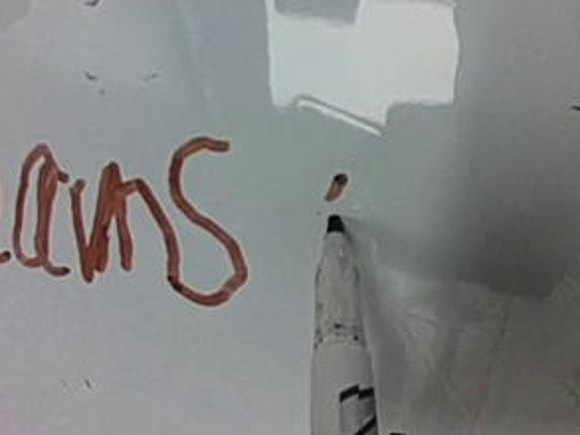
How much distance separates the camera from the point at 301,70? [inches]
5.3 in
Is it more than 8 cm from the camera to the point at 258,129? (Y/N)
Y
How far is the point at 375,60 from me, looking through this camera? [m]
0.130 m
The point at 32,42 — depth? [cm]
15.2 cm
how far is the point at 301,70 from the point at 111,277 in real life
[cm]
7.4 cm
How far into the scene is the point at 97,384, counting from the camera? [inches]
7.3 in
